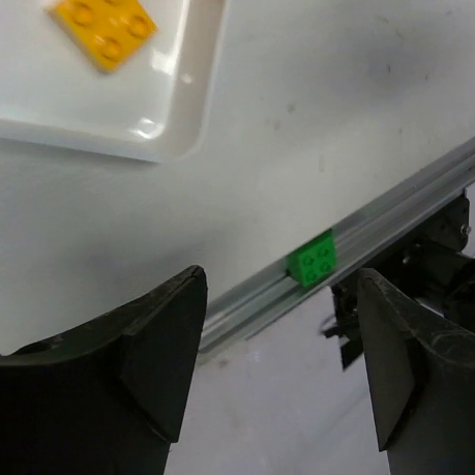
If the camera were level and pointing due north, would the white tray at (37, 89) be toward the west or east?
West.
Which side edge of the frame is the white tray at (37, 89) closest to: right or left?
Left.
